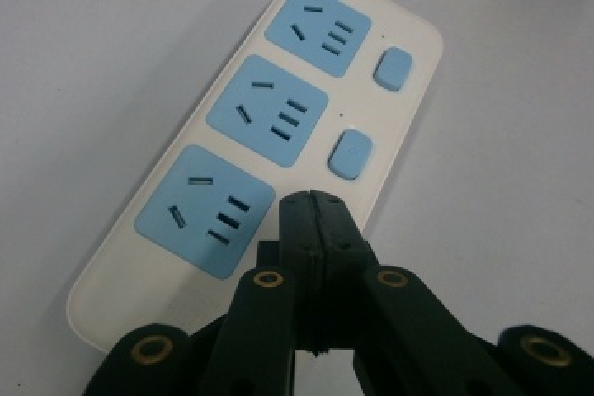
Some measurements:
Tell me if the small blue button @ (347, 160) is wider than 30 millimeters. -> no
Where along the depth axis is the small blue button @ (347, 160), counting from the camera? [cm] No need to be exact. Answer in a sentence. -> The camera sees the small blue button @ (347, 160) at a depth of 13 centimeters.
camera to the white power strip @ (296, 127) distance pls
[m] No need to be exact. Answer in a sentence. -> The white power strip @ (296, 127) is at a depth of 0.13 meters.
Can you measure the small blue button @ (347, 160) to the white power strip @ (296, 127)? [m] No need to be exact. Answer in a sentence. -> A straight line from the small blue button @ (347, 160) to the white power strip @ (296, 127) would be 0.02 meters long.
